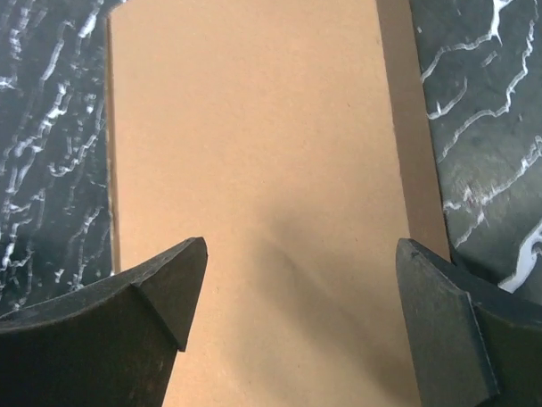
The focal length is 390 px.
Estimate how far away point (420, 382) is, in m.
0.118
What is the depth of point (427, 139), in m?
0.206
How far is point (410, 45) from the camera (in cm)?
21.0
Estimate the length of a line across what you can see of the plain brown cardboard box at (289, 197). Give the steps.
Physical size ≈ 19.5 cm
Endpoints: (115, 197), (439, 197)
Apparent size = 439 - 115 = 324 px
